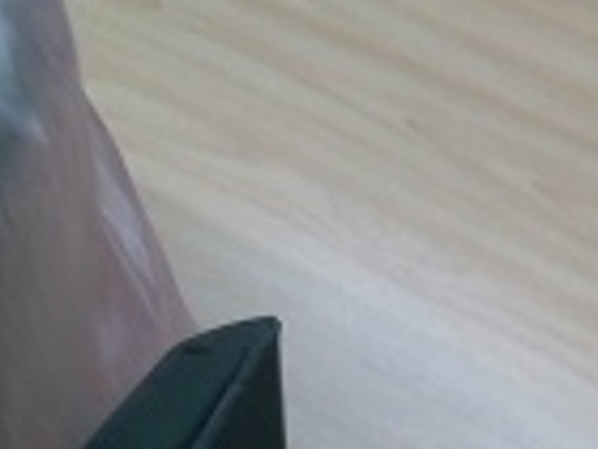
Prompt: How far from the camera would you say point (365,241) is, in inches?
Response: 16.1

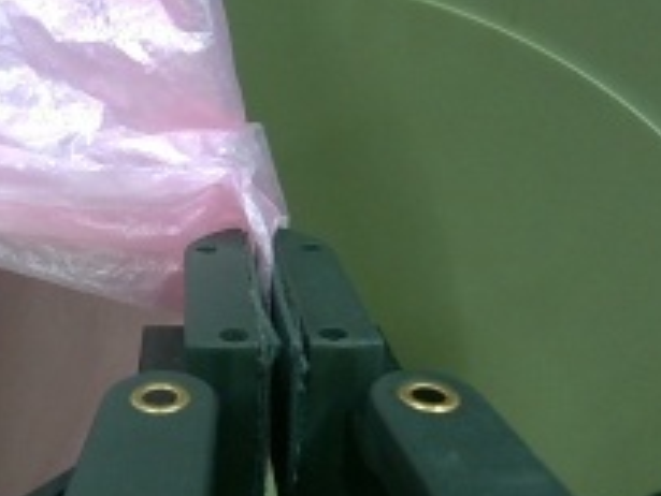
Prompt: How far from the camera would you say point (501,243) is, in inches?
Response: 9.3

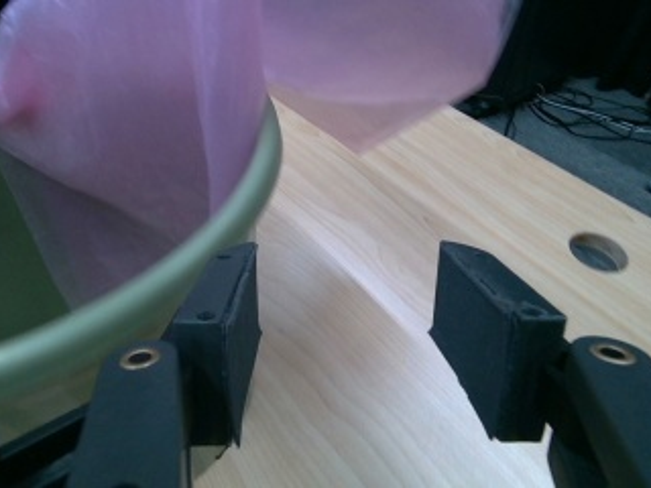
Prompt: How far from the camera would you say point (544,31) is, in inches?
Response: 63.8

